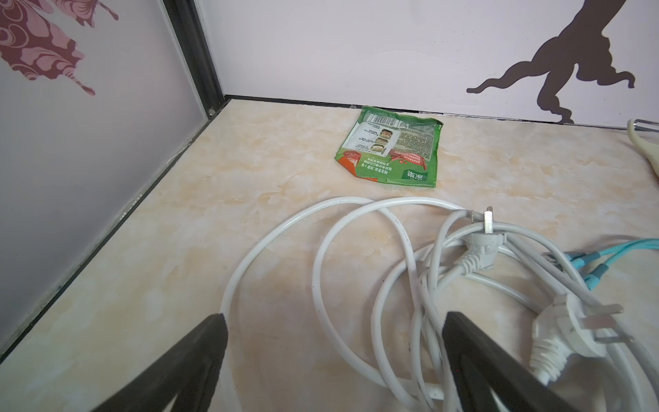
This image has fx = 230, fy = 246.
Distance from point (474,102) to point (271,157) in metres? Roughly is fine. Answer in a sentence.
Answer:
It's about 0.36 metres.
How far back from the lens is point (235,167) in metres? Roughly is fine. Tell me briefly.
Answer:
About 0.29 metres.
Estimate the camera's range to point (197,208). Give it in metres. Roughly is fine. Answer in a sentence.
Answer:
I'd say 0.24 metres.
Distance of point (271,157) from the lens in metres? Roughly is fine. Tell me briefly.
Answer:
Estimated at 0.30 metres.
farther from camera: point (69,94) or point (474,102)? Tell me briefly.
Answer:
point (474,102)
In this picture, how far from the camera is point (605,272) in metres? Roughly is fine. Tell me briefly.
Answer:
Depth: 0.21 metres.
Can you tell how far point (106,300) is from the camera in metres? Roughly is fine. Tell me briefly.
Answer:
Maybe 0.18 metres.
